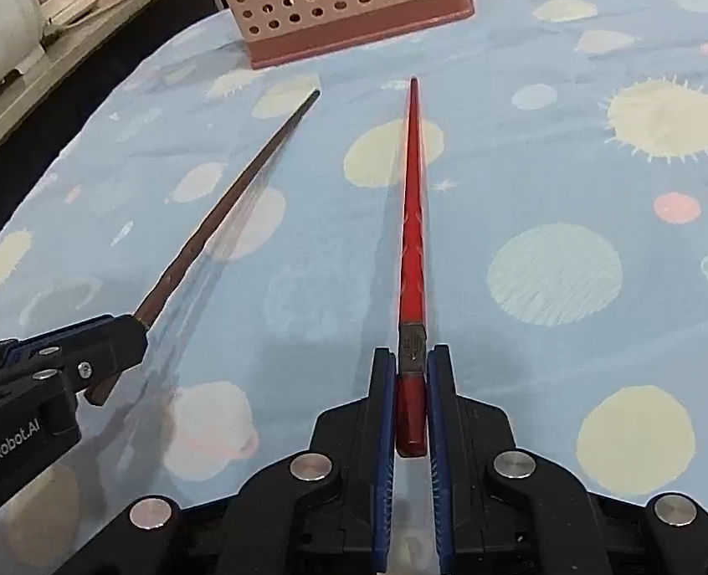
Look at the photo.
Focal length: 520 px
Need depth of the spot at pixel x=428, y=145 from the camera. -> Estimated at 24.6 cm.
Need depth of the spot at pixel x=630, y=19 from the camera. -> Estimated at 26.7 cm.
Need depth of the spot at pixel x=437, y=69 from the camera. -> Estimated at 29.3 cm.
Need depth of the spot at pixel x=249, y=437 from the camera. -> Estimated at 17.7 cm.
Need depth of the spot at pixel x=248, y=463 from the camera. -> Estimated at 17.0 cm.
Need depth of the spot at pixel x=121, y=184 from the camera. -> Estimated at 34.0 cm.
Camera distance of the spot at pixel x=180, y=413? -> About 19.4 cm from the camera.
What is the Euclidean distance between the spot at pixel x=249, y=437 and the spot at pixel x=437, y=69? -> I'd say 23.6 cm.
